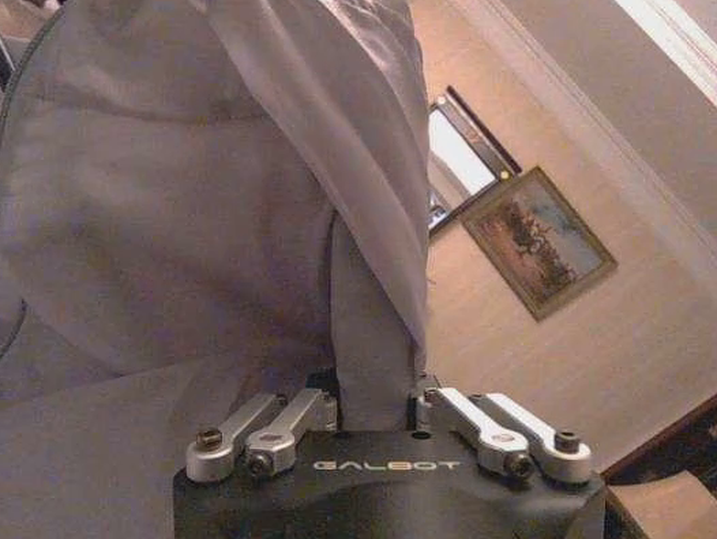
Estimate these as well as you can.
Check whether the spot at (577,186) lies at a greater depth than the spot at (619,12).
Yes.

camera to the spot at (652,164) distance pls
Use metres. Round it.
3.4 m.

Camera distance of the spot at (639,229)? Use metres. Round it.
3.5 m.

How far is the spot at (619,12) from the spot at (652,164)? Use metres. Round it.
1.1 m.

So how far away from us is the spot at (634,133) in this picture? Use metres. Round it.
3.3 m.

